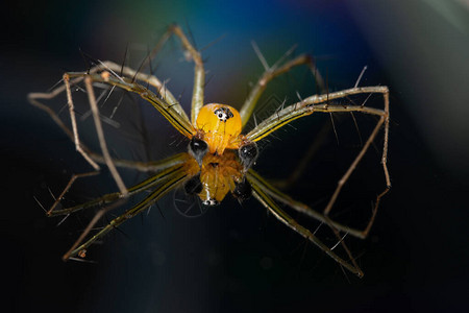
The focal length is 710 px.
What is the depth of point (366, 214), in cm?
4.5
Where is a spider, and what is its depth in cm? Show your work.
Location: (210, 147)
Edge pixels: (28, 97), (385, 163)
Size in the image = sqrt((385 - 28)^2 + (163 - 97)^2) = 363 px
Physical size: about 2.5 cm
Distance from the camera = focal length * physical size / size in the image = 710 * 2.5 / 363 = 4.9 cm
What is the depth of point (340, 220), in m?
0.045
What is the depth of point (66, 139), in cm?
5.0
